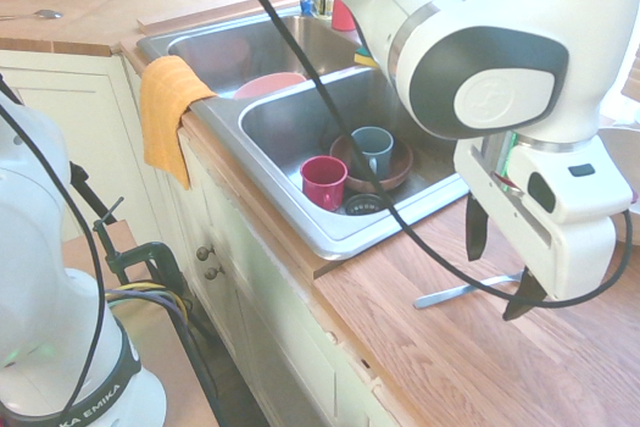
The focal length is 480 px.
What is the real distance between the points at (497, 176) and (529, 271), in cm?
9.2
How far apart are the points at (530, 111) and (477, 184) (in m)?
0.180
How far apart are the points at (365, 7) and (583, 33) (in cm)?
16.6
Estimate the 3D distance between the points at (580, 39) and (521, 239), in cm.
18.8
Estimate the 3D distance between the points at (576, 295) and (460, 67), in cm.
22.0
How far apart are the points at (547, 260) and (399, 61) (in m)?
0.208
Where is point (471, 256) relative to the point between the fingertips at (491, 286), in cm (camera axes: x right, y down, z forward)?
-1.6, -2.6, 2.7
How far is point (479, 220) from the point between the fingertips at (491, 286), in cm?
7.5
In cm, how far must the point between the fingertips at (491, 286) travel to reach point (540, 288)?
8.8
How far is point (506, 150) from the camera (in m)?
0.389
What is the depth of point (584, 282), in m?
0.376
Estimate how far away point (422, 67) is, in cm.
31.1
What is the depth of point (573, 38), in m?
0.318
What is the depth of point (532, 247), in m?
0.412
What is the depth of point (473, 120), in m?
0.320
